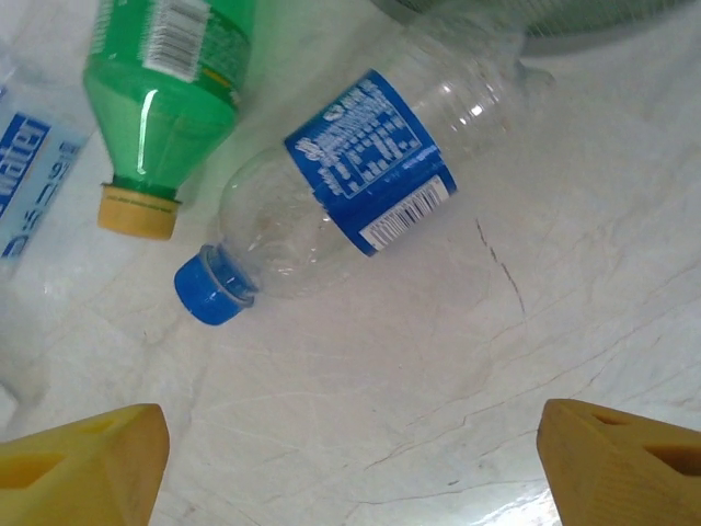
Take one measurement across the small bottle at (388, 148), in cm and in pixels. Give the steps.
Actual size ≈ 15.3 cm
Opposite edges: (192, 313), (522, 36)
Size in pixels = sqrt((522 - 192)^2 + (313 - 36)^2) = 431 px
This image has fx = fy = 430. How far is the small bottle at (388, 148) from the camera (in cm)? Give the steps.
Depth = focal length * actual size / size in pixels = 430 * 15.3 / 431 = 15.3 cm
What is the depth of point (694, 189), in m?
0.17
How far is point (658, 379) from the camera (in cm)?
17.4
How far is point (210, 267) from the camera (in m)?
0.17
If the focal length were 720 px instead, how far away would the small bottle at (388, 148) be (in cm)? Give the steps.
Depth = focal length * actual size / size in pixels = 720 * 15.3 / 431 = 25.6 cm
